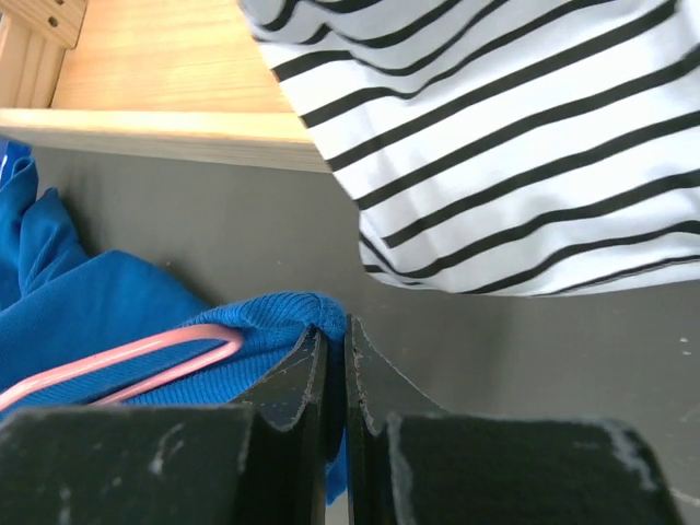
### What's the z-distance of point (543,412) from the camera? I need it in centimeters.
19.5

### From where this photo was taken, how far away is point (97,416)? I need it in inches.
1.3

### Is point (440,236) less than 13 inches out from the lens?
yes

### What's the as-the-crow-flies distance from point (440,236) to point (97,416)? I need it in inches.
6.1

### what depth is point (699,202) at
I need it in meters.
0.135

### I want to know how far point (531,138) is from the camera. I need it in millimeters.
156

